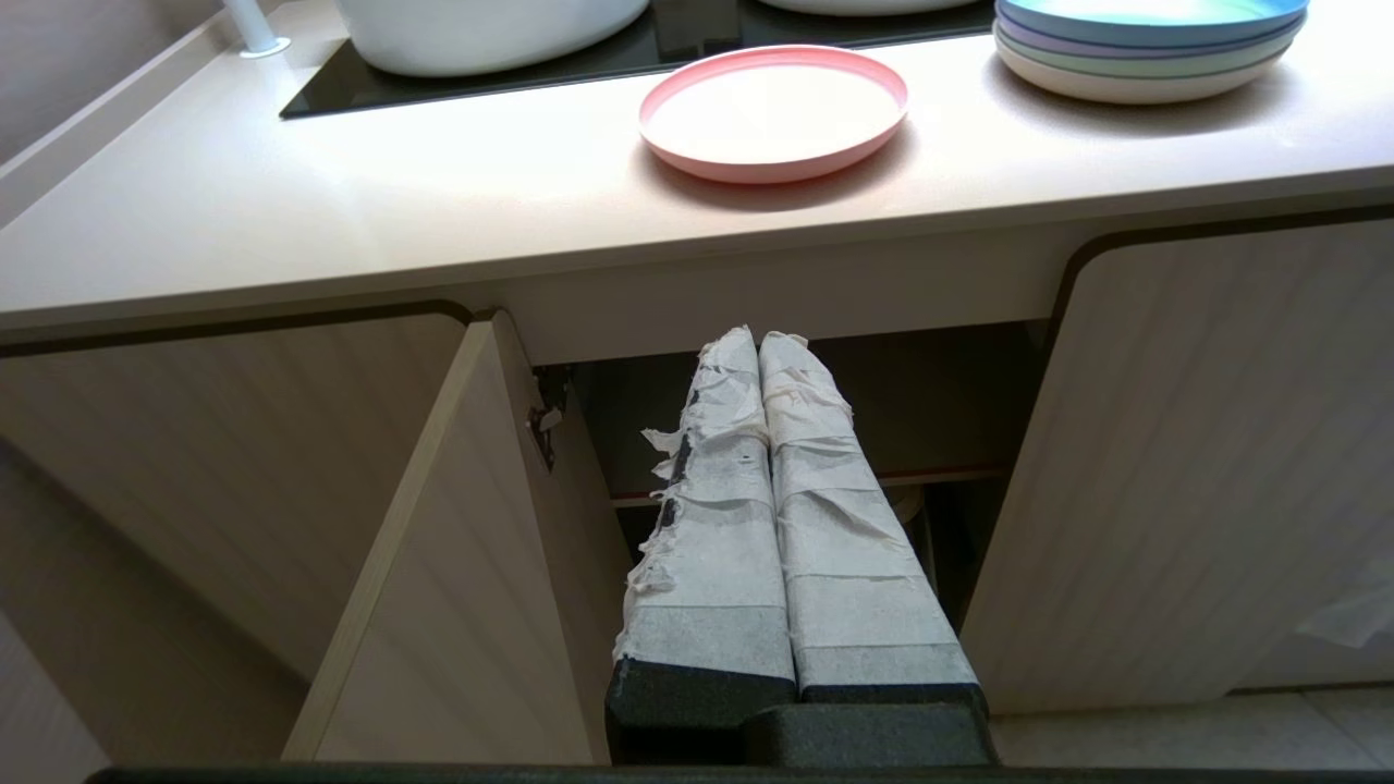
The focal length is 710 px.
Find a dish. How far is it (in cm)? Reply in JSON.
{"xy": [773, 112], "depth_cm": 55.2}
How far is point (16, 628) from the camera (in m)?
0.634
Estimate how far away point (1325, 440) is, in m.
0.595
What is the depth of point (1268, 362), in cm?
52.9
